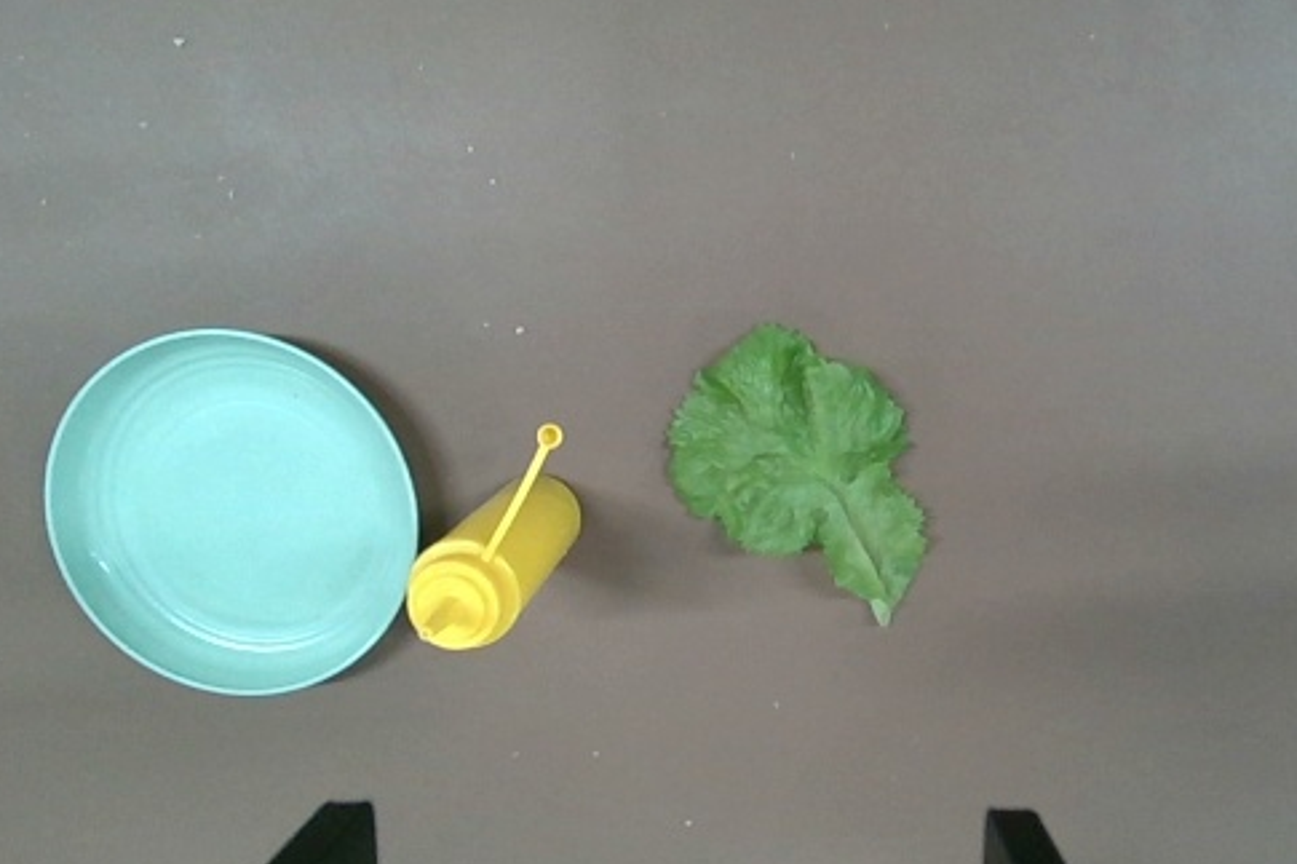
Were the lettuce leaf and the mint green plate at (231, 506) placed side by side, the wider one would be the mint green plate.
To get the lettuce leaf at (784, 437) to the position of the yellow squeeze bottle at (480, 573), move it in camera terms 125 millimetres left, 57 millimetres down and 129 millimetres back.
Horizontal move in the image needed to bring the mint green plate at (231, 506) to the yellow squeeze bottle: right.
